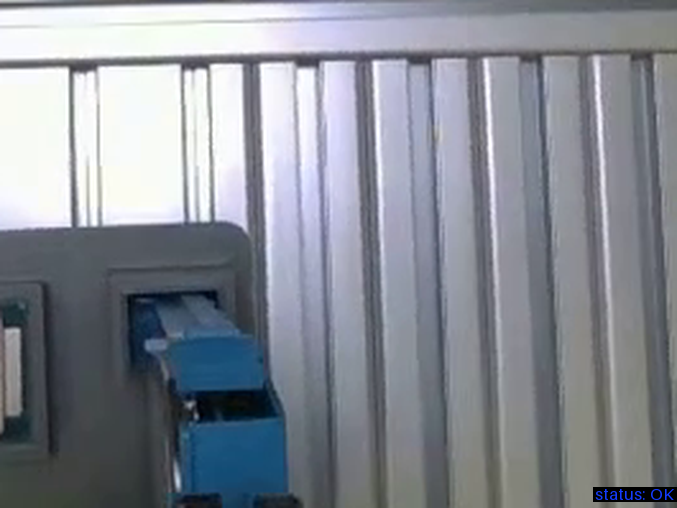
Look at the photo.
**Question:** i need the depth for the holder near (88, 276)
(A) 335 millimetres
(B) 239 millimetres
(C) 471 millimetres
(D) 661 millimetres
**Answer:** A

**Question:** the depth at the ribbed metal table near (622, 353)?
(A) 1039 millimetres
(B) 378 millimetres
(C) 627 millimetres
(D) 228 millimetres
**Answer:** B

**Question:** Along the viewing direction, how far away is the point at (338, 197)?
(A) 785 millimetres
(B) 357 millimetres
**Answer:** B

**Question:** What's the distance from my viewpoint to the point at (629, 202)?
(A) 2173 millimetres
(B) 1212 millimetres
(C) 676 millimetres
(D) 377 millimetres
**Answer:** D

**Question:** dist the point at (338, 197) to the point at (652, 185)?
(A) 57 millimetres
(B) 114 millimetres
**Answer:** B

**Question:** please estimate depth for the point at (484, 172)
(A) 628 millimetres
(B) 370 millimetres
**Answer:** B

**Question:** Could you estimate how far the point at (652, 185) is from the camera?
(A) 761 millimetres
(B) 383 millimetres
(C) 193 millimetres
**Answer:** B

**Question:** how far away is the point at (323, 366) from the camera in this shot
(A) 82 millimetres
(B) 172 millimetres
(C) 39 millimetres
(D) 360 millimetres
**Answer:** D

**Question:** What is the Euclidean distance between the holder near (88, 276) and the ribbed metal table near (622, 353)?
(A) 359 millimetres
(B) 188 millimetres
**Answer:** B

